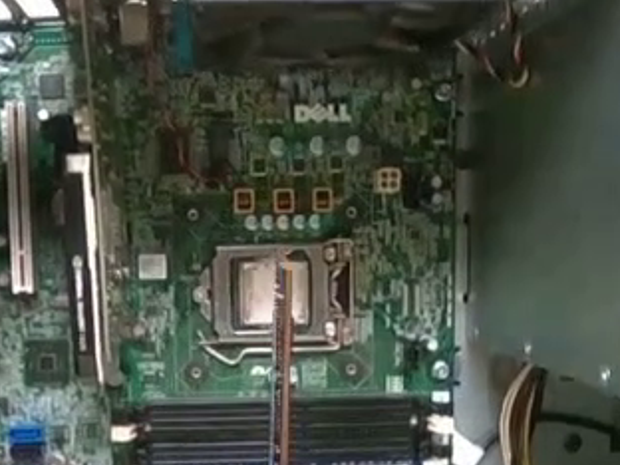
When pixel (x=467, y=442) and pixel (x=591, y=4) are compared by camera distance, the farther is pixel (x=467, y=442).
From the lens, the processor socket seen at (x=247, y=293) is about 0.372 meters away.
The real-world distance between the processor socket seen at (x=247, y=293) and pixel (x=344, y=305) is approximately 0.047 meters.
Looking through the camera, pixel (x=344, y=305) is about 0.379 meters away.
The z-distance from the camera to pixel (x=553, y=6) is 0.304 meters.
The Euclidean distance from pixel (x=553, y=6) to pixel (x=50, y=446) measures 0.286 meters.
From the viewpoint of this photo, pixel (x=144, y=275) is 0.370 meters away.
